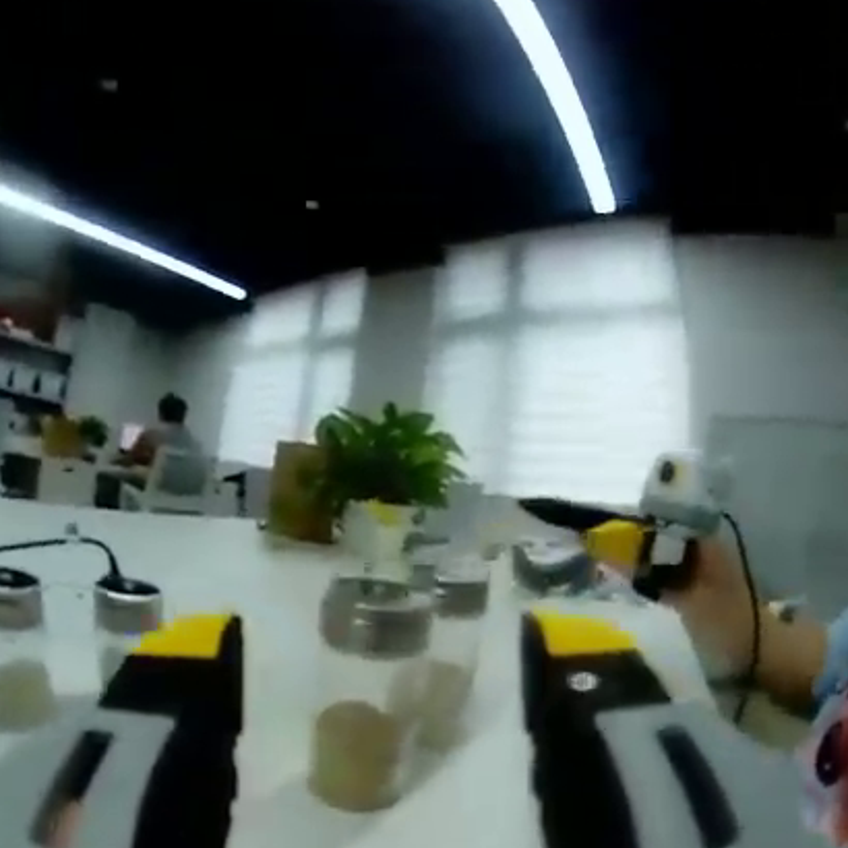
Would the metal-lidded jar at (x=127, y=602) sit on the left once the photo is rotated through 180 degrees?
A) no
B) yes
A
From this camera angle, which side of the seasoning bottle at (x=375, y=627) should you search to find the metal-lidded jar: right or left?
A) left
B) right
A
Suppose the potted plant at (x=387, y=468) and the metal-lidded jar traded spots. Would the potted plant then be nearer the camera than the metal-lidded jar?
A) no
B) yes
B
For which would a laser rangefinder at the camera measure a shorter light flight time: the potted plant or the metal-lidded jar?
A) the potted plant
B) the metal-lidded jar
B
